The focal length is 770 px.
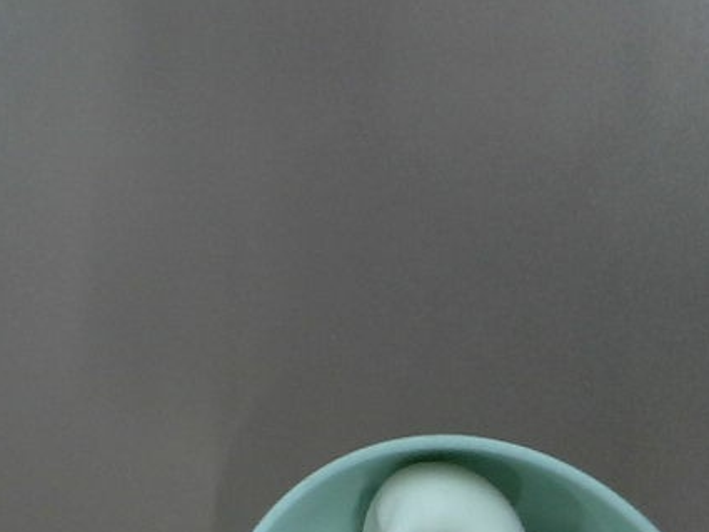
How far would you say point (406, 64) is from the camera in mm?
284

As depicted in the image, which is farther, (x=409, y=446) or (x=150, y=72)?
(x=150, y=72)

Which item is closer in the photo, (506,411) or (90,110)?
(506,411)

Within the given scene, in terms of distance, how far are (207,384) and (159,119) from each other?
0.107 metres

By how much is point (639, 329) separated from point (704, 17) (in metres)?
0.106

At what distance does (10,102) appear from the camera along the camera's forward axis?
0.320 meters

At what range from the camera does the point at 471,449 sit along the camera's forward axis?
20.2 centimetres

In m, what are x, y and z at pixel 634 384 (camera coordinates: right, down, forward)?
(0.088, 0.038, 0.250)

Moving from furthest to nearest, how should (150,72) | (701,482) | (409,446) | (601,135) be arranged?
(150,72) → (601,135) → (701,482) → (409,446)

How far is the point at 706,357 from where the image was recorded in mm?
247

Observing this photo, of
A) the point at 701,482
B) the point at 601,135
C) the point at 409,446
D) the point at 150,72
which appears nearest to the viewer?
the point at 409,446

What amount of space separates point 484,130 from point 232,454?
0.476ft

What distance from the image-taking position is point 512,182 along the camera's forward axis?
0.882 ft

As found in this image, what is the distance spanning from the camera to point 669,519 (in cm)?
24.1

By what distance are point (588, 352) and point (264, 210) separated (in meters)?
0.124

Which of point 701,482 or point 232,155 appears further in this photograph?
point 232,155

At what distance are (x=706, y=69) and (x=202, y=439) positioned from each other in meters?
0.213

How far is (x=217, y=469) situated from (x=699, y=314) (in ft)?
0.556

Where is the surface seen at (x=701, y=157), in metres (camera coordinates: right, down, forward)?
(0.111, -0.035, 0.257)

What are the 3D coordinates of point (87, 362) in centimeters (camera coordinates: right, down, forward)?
(-10.3, 3.7, 29.1)

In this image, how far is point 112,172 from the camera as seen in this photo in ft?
0.996

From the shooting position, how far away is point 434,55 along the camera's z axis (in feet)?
0.927

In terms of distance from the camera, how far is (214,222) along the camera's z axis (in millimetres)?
290
